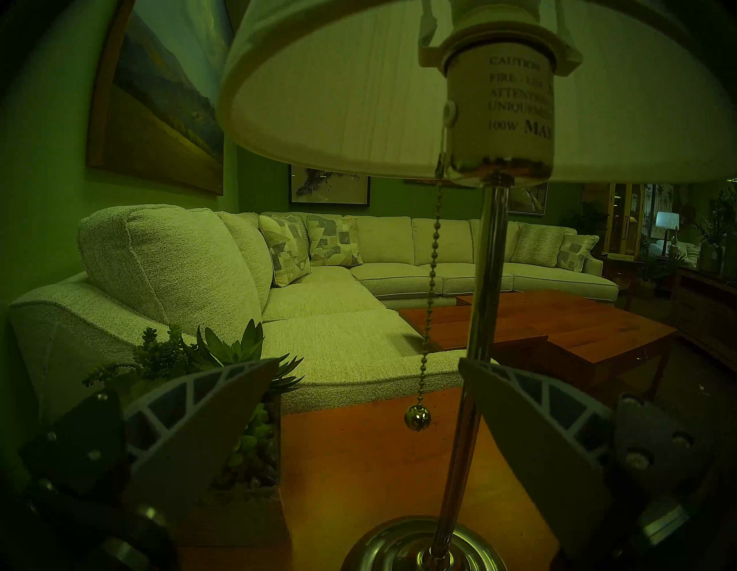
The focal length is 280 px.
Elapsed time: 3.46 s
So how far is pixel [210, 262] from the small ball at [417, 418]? 615 millimetres
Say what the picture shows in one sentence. A gripper's two jaws reach toward a table lamp with a pull chain, beside a potted succulent, with a large light-coloured sectional sofa and wooden tables behind.
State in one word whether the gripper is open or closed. Open
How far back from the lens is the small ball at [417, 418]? 139 millimetres
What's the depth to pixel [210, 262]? 609 millimetres
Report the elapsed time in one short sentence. The elapsed time is 3.46 seconds.
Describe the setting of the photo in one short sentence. It is an indoor seating area with green walls, like a living room or furniture showroom.
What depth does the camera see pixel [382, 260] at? 2450 millimetres
